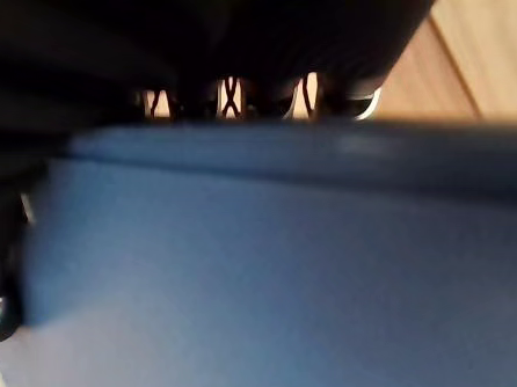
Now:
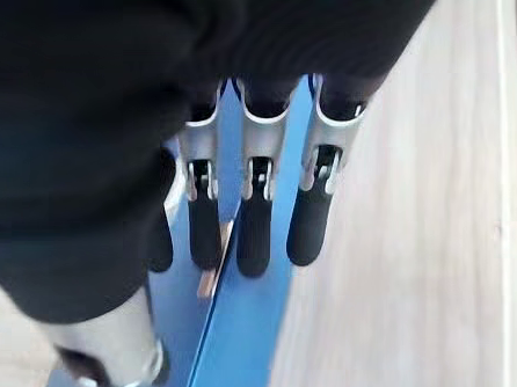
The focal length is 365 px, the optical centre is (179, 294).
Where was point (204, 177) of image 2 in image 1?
moved
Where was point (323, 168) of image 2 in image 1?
moved
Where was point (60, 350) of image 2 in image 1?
on the gripper
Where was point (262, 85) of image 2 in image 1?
on the gripper
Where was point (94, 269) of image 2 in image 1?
on the gripper
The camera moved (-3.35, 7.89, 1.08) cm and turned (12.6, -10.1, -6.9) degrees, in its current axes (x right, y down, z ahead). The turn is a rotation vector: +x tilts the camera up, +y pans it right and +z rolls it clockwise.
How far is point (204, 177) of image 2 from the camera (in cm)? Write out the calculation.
Match in image 1: it moved, so can't triangulate
Estimated depth: about 12.6 cm
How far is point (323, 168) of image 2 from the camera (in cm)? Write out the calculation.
Match in image 1: it moved, so can't triangulate
Estimated depth: about 12.0 cm
